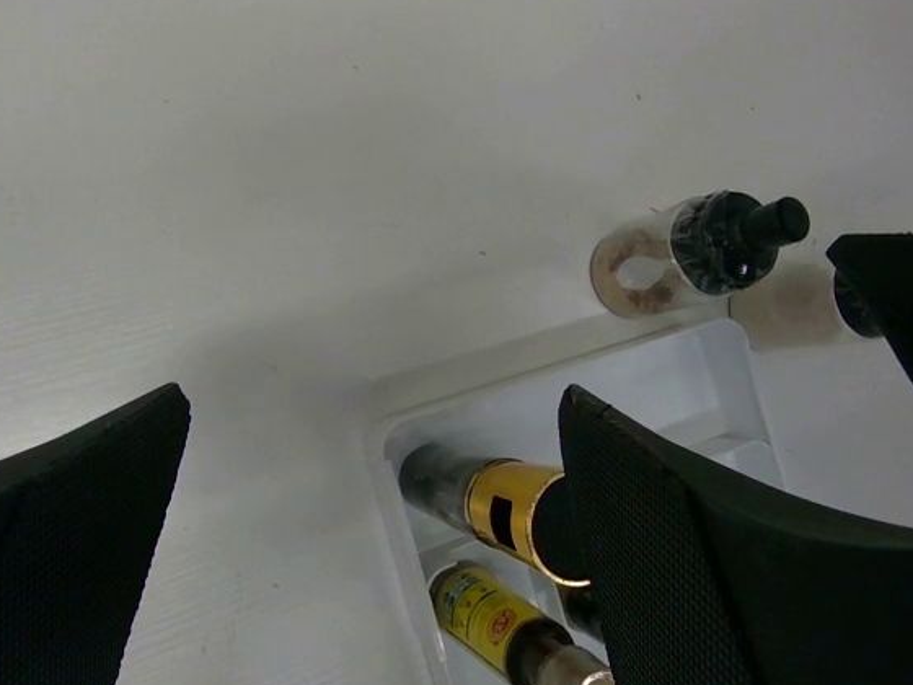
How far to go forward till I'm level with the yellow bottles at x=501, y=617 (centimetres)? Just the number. 0.6
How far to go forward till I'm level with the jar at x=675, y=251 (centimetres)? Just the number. 18.8
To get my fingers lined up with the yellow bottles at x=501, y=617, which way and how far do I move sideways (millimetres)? 59 right
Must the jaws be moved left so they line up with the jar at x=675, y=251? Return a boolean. False
